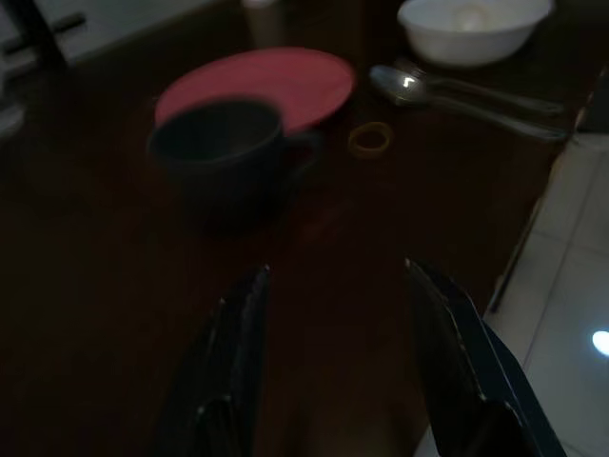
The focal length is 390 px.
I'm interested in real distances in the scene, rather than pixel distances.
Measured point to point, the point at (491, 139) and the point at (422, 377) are 29 cm apart.
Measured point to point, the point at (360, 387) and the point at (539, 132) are 26 cm apart.
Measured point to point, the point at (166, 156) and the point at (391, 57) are 33 cm apart.
